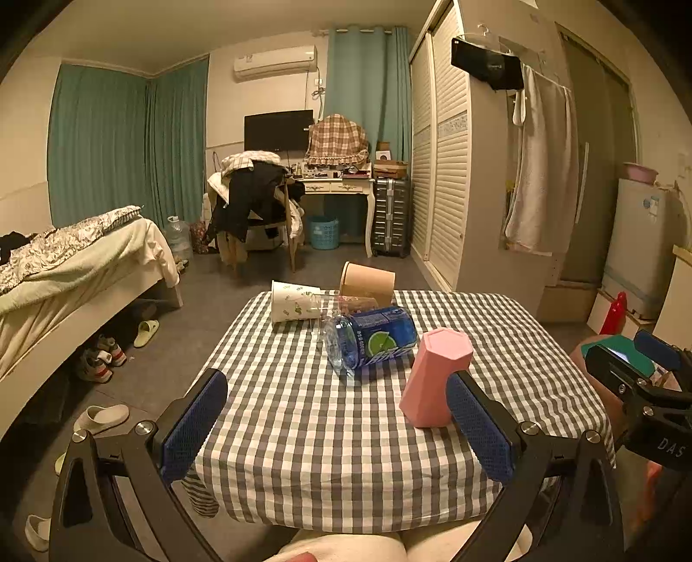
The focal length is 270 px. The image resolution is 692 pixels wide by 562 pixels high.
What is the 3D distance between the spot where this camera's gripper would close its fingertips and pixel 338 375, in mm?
212

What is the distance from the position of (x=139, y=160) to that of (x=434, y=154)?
132.99 inches

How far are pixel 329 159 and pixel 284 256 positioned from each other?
100.3cm

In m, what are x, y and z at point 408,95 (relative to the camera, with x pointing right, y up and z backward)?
(0.713, 1.986, -2.010)

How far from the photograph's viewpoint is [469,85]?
81.3 cm

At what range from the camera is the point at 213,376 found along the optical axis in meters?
0.10

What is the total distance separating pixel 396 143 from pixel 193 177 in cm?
234.7

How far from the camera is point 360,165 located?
229.4cm

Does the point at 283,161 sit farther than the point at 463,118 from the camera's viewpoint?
Yes

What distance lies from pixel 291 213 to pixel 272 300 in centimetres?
156.4

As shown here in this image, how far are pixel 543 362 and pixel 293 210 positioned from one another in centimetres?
181.2

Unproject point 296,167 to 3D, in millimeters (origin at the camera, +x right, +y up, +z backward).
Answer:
(-407, 1296, -2445)

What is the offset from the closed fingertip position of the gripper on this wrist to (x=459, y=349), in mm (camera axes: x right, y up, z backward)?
(115, -14, -95)

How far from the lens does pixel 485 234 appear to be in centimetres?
112.2

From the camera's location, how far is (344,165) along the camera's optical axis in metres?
2.24

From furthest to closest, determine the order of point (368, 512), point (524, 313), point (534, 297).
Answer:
point (534, 297), point (524, 313), point (368, 512)

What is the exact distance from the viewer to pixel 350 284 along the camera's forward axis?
43.6 cm

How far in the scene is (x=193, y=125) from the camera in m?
2.36

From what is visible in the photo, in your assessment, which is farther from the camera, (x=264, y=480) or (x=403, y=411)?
(x=403, y=411)

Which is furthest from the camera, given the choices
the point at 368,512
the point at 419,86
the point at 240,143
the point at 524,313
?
the point at 240,143

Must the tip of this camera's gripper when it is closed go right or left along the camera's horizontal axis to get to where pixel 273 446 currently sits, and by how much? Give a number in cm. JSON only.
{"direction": "left", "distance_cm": 6.4}

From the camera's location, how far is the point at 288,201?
1.80 m

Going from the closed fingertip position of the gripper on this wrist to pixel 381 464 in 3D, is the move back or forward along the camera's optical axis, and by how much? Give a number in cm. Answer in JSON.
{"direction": "forward", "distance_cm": 8.3}

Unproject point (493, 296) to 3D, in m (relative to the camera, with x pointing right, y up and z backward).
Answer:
(0.351, -0.002, -0.523)

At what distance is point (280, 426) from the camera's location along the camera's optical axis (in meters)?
0.26

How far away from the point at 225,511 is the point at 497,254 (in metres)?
1.41

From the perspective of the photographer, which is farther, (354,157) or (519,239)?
(354,157)
